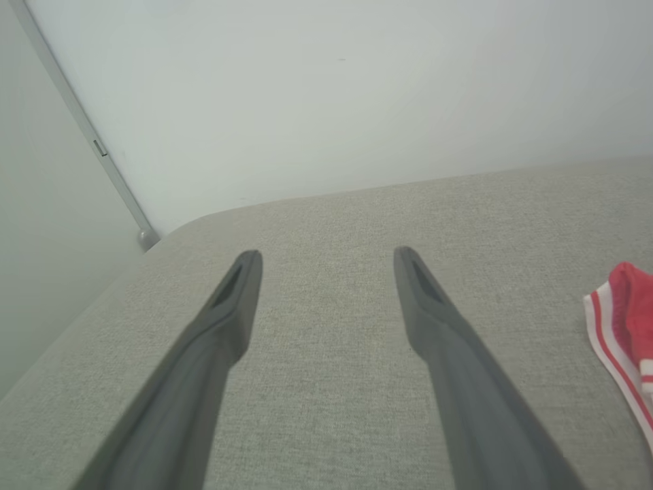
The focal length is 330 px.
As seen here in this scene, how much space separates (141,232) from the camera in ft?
2.771

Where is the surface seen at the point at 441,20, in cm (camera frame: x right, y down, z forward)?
(17.8, -34.8, 48.5)

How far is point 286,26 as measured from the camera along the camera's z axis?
54.0cm

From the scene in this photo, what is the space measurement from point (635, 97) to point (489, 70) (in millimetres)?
241

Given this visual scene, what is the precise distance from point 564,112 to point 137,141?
840mm

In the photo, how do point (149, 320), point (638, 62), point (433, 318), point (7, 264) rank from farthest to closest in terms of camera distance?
point (7, 264) → point (638, 62) → point (149, 320) → point (433, 318)

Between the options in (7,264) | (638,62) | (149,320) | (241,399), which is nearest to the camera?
(241,399)

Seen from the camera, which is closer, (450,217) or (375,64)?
(450,217)

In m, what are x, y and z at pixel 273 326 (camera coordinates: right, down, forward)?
(-0.042, 0.066, 0.274)

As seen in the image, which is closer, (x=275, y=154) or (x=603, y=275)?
(x=603, y=275)

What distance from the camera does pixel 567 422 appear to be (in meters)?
0.165

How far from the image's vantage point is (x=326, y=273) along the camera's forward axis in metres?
0.314

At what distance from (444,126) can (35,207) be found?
759 mm

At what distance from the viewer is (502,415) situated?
5.6 cm

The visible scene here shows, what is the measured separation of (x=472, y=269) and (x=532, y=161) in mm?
428

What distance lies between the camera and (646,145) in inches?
20.29

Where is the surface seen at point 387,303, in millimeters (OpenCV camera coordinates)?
(49, 47, 263)

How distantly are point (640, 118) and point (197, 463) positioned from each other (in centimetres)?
73.9

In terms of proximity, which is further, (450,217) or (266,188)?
(266,188)

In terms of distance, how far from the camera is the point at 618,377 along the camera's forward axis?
17.3cm

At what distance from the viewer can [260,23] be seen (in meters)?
0.547

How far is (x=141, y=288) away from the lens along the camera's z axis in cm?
39.1

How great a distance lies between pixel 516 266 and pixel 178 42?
2.163 feet
